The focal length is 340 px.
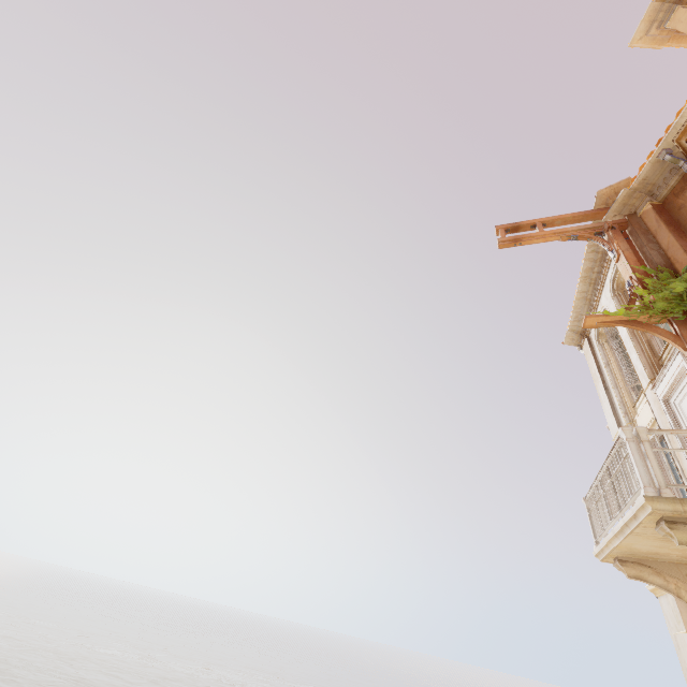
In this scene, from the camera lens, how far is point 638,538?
5777 mm

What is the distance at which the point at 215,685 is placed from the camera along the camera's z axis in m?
59.7

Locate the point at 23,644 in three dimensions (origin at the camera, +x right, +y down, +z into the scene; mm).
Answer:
(-52442, 49279, 56219)

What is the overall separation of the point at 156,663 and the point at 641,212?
314ft

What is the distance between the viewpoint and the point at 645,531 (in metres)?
5.50

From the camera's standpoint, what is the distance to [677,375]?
24.2 ft

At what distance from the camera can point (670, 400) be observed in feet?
25.9

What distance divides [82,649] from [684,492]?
9313cm

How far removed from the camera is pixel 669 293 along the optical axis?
6.98 m

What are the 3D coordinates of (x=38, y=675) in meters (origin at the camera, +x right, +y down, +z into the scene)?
(-38.48, 41.86, 43.28)

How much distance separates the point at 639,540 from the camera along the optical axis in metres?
5.84

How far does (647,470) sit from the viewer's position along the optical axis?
9164 mm

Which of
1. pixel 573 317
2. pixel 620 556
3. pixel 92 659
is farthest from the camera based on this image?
pixel 92 659

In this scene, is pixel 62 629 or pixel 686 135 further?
pixel 62 629

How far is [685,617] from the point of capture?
7484mm

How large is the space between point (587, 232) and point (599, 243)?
484 millimetres

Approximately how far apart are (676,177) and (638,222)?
1130 mm

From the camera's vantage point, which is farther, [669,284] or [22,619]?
[22,619]

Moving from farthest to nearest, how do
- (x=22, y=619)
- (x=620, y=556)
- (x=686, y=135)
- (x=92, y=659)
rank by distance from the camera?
(x=22, y=619) > (x=92, y=659) > (x=686, y=135) > (x=620, y=556)

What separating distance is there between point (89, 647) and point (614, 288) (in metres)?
98.6

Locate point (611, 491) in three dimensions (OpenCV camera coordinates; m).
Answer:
(4.98, 2.74, 6.38)

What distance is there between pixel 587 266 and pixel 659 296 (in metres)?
4.70
